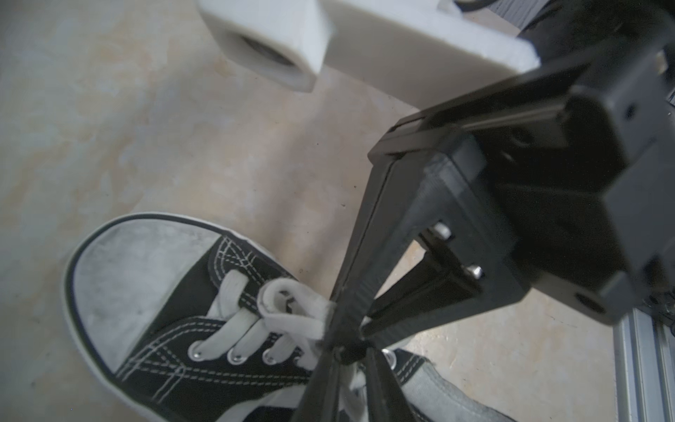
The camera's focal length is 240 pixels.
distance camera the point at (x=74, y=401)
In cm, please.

~11.4 cm

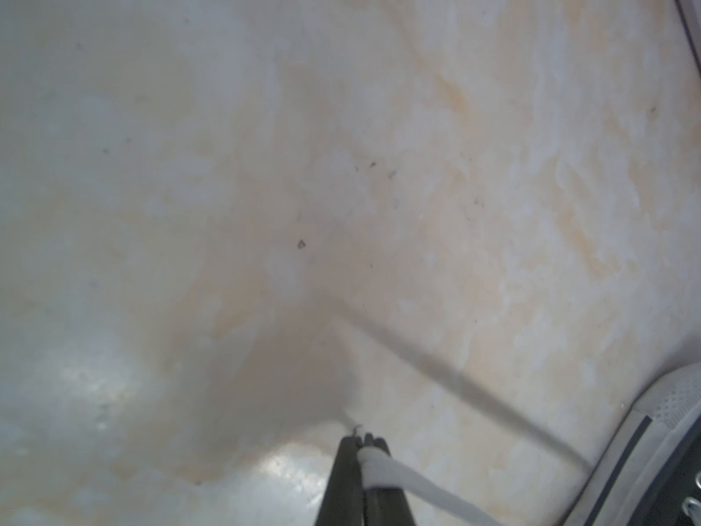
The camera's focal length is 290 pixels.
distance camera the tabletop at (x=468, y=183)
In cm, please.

~11.4 cm

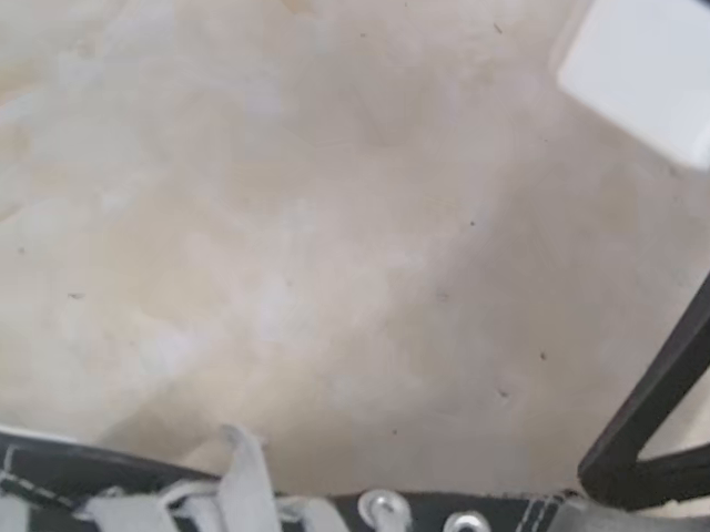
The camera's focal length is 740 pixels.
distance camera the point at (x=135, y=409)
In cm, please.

~18.1 cm

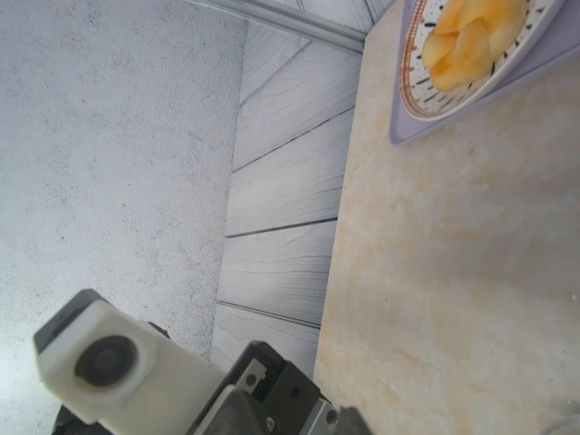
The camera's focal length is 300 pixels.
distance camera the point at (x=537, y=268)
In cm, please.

~21.9 cm

